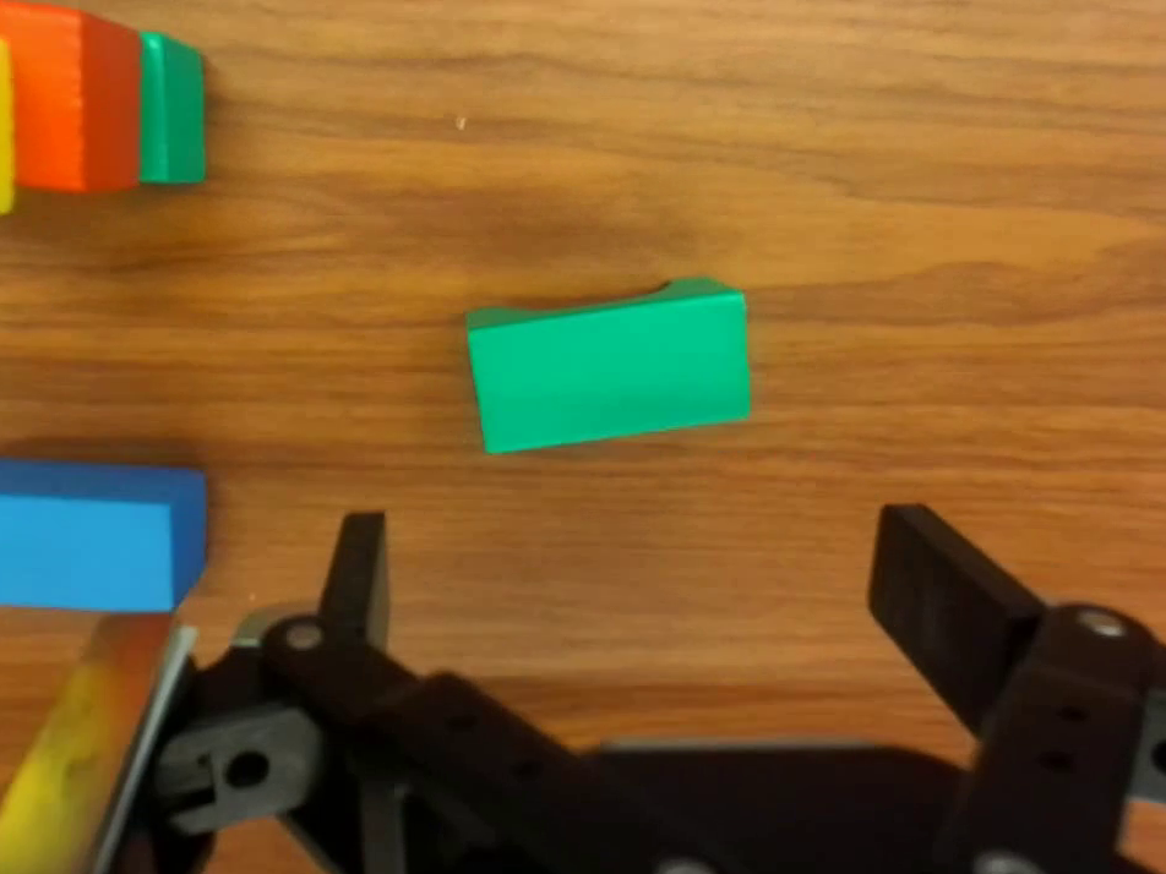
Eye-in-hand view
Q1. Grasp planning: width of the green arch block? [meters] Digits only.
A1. 0.030

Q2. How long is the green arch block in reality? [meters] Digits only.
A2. 0.061

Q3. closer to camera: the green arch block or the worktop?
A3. green arch block

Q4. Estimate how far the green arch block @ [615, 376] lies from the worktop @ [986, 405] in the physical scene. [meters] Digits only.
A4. 0.113

